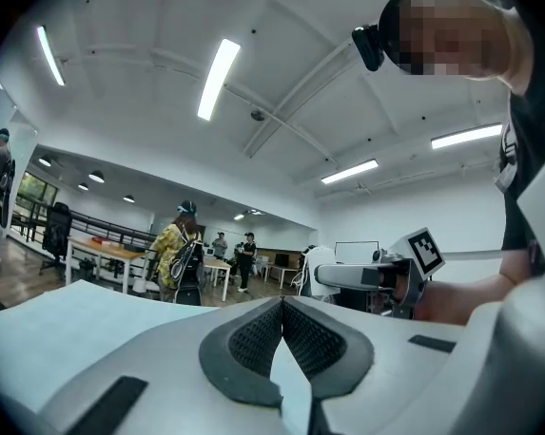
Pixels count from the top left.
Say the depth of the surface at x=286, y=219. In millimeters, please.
About 3989 mm.
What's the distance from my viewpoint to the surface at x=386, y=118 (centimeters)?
Looks like 177.7 cm.
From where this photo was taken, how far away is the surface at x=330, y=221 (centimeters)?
Roughly 431.2 cm.
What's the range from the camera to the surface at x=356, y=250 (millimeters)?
About 3303 mm from the camera.
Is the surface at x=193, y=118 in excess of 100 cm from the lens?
yes
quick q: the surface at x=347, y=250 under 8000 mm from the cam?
yes
